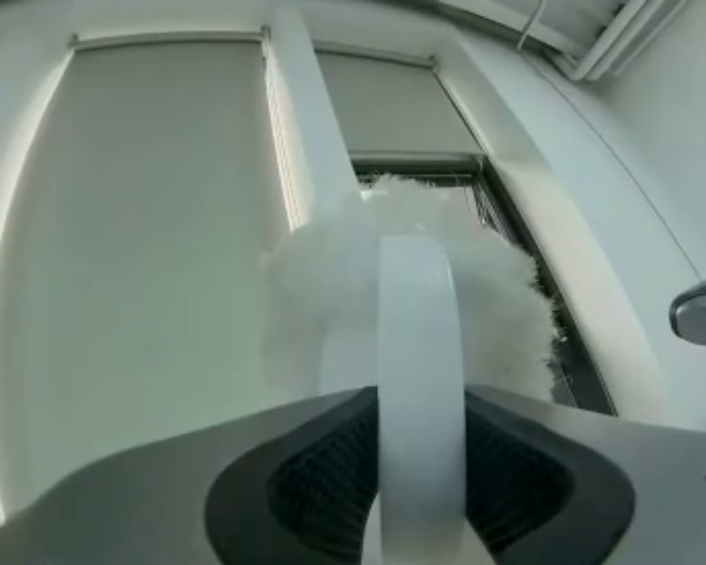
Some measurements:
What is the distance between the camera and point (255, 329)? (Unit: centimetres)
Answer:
65.9 centimetres
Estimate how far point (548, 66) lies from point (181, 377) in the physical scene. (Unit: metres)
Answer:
2.392 metres
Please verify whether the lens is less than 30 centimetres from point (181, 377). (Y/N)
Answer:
N
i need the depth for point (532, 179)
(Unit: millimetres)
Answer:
967 millimetres
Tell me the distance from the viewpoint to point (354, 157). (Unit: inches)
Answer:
36.2 inches
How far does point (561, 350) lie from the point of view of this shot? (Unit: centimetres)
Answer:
97.6 centimetres
